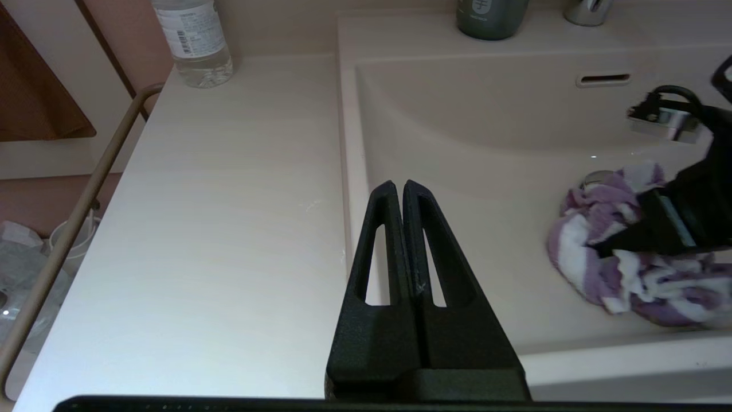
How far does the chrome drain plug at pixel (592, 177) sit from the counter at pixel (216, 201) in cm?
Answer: Approx. 41.4 cm
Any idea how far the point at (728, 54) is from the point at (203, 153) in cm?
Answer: Approx. 59.1 cm
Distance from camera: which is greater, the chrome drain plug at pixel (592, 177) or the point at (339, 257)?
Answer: The chrome drain plug at pixel (592, 177)
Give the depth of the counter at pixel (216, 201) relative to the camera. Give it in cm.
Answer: Approx. 35.1 cm
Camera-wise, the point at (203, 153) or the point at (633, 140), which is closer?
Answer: The point at (203, 153)
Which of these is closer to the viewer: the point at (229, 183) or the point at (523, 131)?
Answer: The point at (229, 183)
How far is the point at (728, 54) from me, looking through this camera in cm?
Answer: Approx. 41.7 cm
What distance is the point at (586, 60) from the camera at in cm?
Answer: Approx. 41.7 cm
